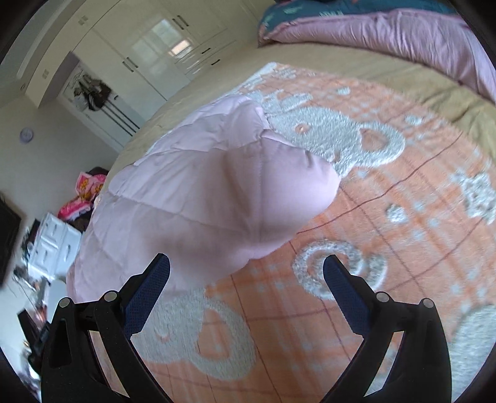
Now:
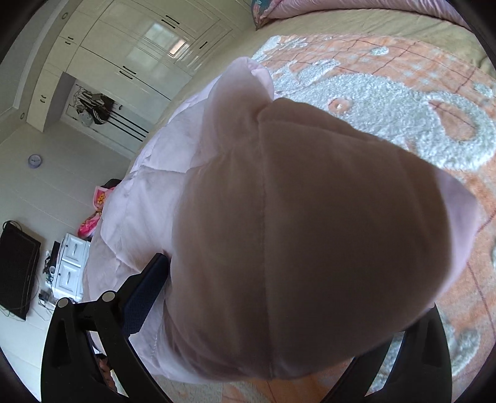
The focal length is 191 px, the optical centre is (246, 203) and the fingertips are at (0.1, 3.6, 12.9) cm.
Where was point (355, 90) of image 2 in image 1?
[315, 119]
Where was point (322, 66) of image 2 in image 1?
[299, 98]
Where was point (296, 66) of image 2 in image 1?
[282, 95]
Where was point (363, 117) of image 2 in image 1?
[314, 136]
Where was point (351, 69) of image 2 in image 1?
[318, 104]
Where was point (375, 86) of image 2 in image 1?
[328, 117]
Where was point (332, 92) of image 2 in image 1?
[300, 118]
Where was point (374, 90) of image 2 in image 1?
[327, 120]
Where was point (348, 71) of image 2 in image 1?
[315, 104]
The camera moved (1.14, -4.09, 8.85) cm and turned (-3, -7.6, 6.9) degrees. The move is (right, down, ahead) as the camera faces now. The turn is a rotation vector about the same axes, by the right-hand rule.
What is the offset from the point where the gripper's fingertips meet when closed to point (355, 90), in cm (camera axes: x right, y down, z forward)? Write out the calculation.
In image 1: (315, 119)
Lens distortion: too large to triangulate
Depth ≈ 13.4 cm
Right of the camera ≈ 10.3 cm
Down from the camera ≈ -10.7 cm
From the fingertips = (right, down, depth) − fingertips = (10.3, -10.7, 13.4) − (0.1, 3.6, 12.9) = (10.2, -14.3, 0.5) cm
Is that point where the fingertips would close? no
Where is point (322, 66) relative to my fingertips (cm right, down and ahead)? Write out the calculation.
In image 1: (299, 98)
Lens distortion: too large to triangulate
Depth ≈ 18.3 cm
Right of the camera ≈ 9.7 cm
Down from the camera ≈ -17.5 cm
From the fingertips = (right, down, depth) − fingertips = (9.7, -17.5, 18.3) − (0.1, 3.6, 12.9) = (9.6, -21.1, 5.4) cm
Is that point where the fingertips would close? no
